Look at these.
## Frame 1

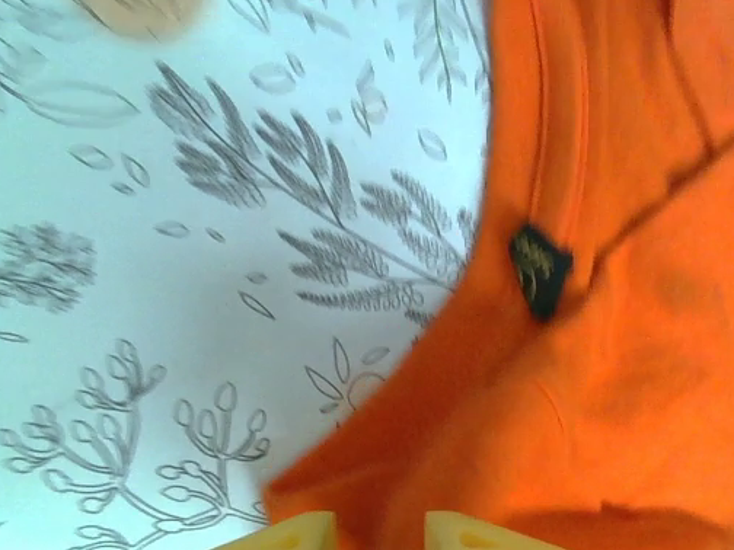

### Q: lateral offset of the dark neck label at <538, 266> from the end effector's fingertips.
right: 3.6 cm

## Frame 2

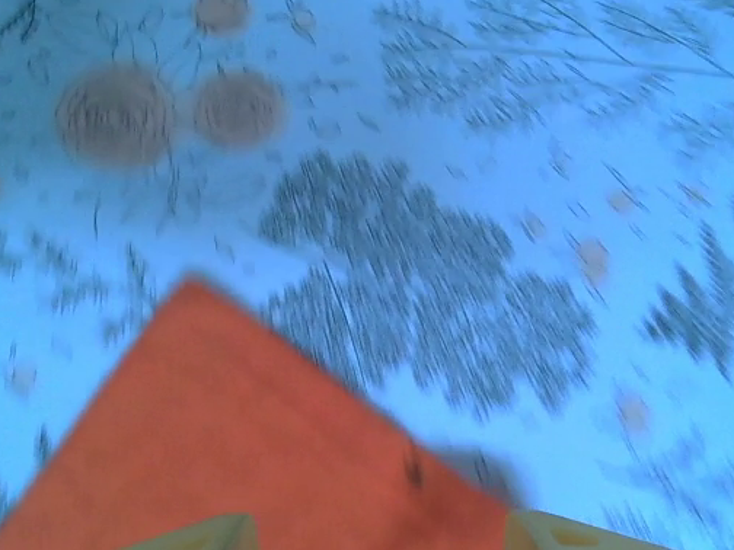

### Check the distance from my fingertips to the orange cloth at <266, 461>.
about 10.4 cm

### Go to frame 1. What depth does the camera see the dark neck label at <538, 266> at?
about 12.7 cm

